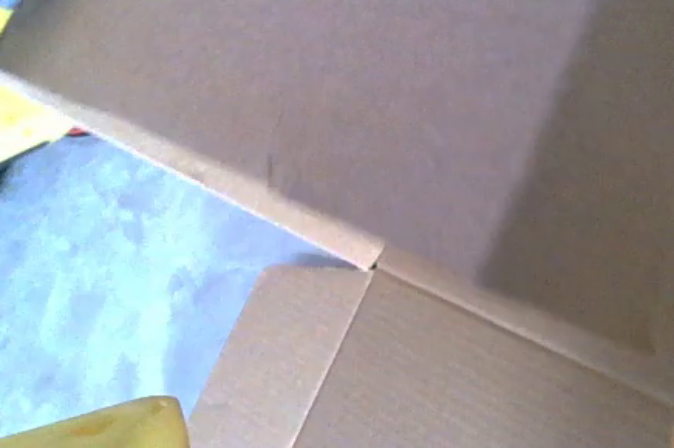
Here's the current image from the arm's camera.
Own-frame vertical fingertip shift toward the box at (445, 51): Up.
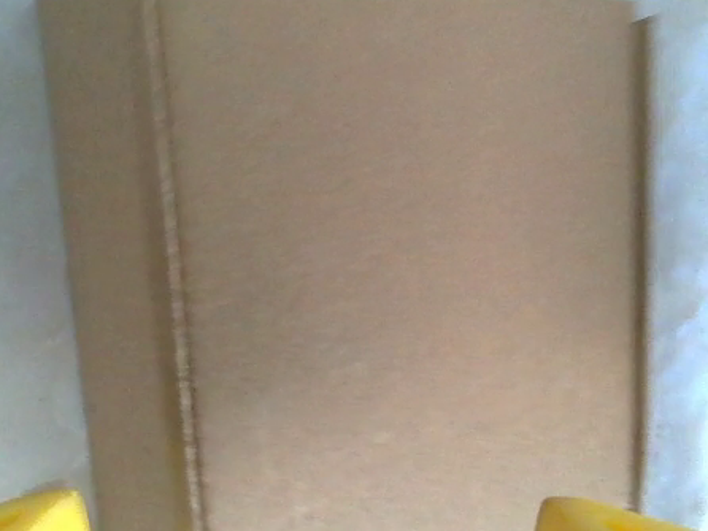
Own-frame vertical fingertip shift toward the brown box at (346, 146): Up.
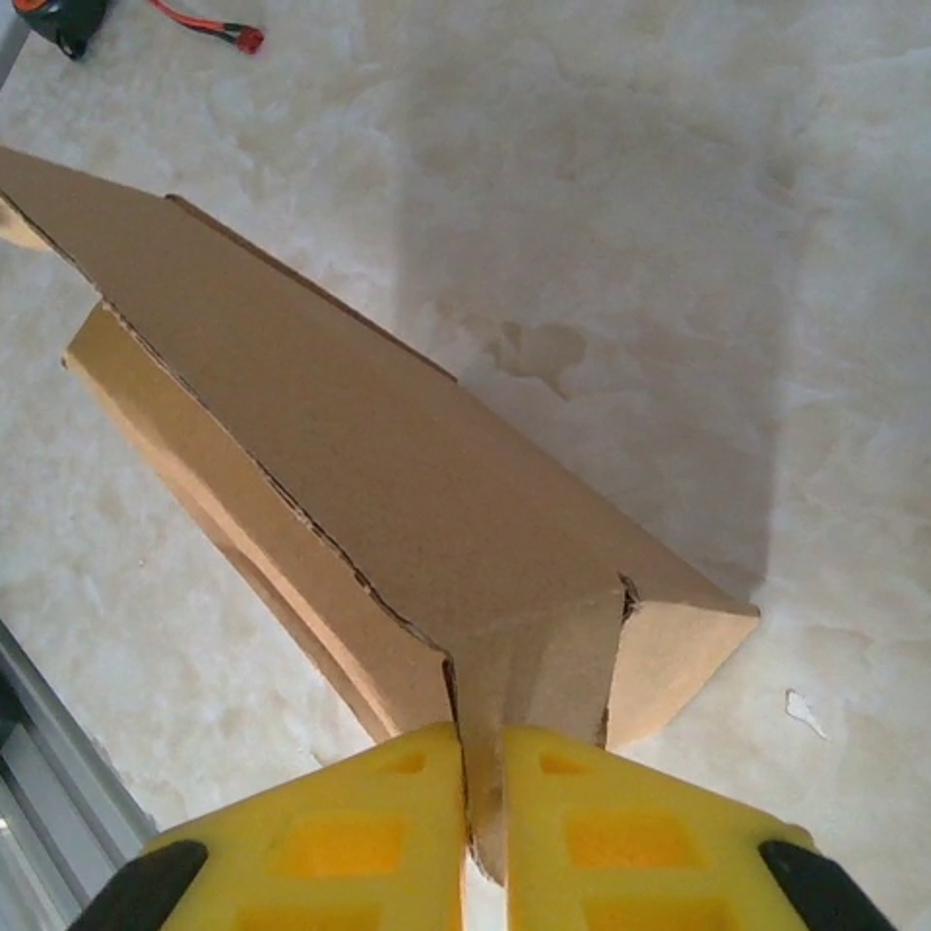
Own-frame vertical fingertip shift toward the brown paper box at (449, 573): Up.
